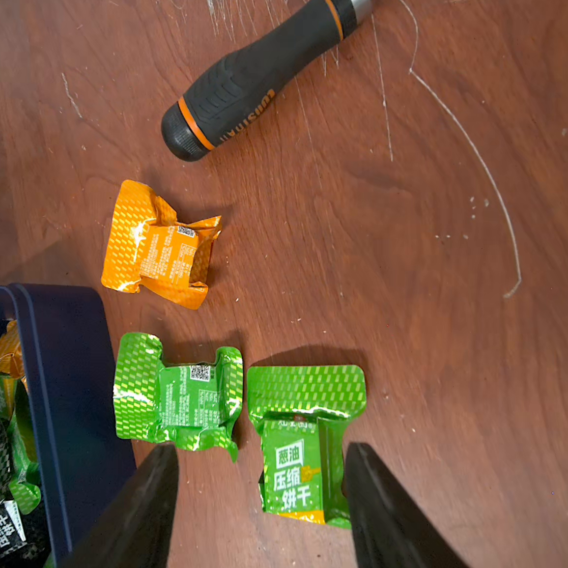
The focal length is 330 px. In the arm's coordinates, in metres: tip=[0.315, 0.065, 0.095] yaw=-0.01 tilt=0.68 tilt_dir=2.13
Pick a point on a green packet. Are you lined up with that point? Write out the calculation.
Green packet: pixel (300, 447)
Going straight down, the gripper lands at: (328, 405)
Offset right in the picture ≈ -0.012 m
Offset up in the picture ≈ -0.018 m
Picture right, in the arm's axes = (cos(yaw), sin(yaw)) = (cos(-0.01), sin(-0.01)) = (1.000, -0.010)
Picture up, in the arm's axes = (-sin(yaw), cos(yaw)) = (0.010, 1.000)
Move = offset right × picture right + offset up × picture up = -0.012 × (1.000, -0.010) + (-0.018) × (0.010, 1.000) = (-0.012, -0.018) m
Goal = tip + move = (0.315, 0.065) + (-0.012, -0.018) = (0.303, 0.047) m
Length of the move = √((-0.012)² + (-0.018)²) = 0.022 m
Lined up (within 0.02 m)? 0.022 ≥ 0.02, so no
